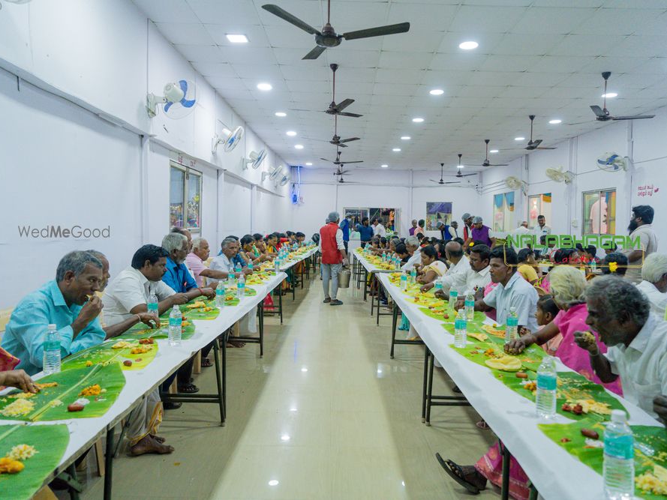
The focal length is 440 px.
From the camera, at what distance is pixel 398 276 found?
19.2ft

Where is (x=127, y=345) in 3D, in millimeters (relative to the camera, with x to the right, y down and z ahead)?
(-1109, 518, 2394)

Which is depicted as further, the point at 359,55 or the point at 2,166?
the point at 359,55

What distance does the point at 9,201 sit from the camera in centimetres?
292

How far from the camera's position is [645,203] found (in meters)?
8.22

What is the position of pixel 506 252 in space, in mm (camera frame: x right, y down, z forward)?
(1306, 17, 3347)

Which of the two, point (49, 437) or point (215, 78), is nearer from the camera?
point (49, 437)

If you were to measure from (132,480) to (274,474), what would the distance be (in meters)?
0.77

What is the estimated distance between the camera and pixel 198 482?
2423 millimetres

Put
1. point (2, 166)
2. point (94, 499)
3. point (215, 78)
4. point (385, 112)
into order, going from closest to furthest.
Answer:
point (94, 499) → point (2, 166) → point (215, 78) → point (385, 112)

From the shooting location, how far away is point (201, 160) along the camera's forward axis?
6.96 m

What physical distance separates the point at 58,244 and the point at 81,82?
134 cm

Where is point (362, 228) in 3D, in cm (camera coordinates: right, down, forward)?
(84, -64, 1302)

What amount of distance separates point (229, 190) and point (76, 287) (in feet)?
22.6

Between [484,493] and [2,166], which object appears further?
[2,166]

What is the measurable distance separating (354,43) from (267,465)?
15.4 ft

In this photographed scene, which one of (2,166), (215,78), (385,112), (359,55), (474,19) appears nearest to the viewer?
(2,166)

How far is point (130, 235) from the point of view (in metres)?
4.71

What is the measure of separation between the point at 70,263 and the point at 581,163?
10948 millimetres

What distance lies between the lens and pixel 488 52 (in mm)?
5525

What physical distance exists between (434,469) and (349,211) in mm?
14977

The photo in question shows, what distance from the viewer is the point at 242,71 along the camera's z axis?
21.3 feet

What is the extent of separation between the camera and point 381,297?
8.55 metres
